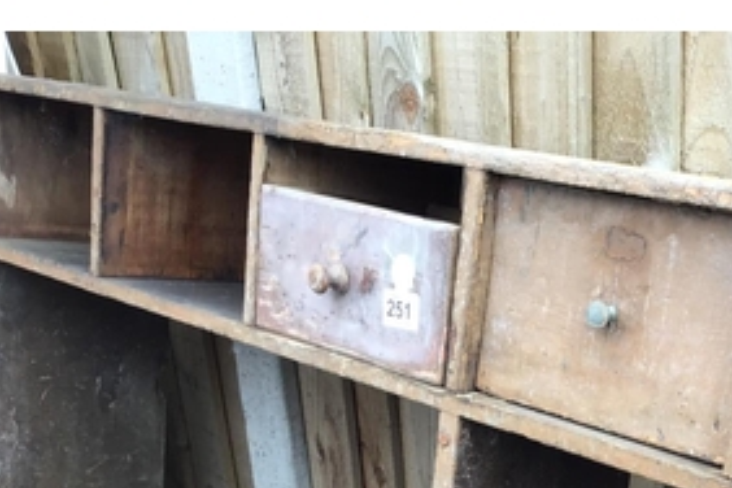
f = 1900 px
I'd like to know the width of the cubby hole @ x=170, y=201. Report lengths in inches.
8.9 in, roughly.
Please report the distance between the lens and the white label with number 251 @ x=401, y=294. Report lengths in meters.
It's about 1.616 m away.
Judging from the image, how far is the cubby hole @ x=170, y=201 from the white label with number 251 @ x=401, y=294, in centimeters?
It's about 46.2 cm.
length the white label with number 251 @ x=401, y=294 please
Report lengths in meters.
close to 0.062 m
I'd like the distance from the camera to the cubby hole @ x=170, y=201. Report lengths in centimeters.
195.7 cm from the camera.
